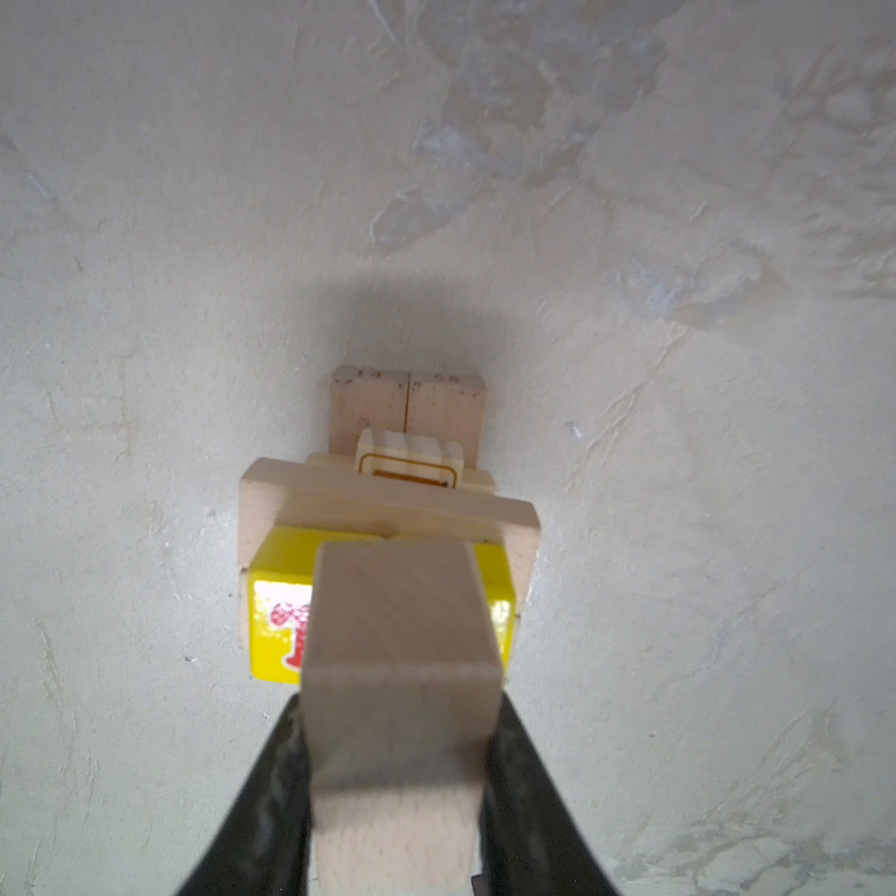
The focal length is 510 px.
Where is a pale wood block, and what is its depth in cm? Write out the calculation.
Position in the image: (445, 399)
Edges: (406, 414), (482, 423)
Apparent span = sqrt((482 - 406)**2 + (423 - 414)**2) = 77 px
Actual span ~ 2.4 cm
Distance from the camera = focal length * actual span / apparent span = 510 * 2.4 / 77 = 15.9 cm
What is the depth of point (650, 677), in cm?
20.6
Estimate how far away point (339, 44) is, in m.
0.143
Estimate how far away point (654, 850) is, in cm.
23.8
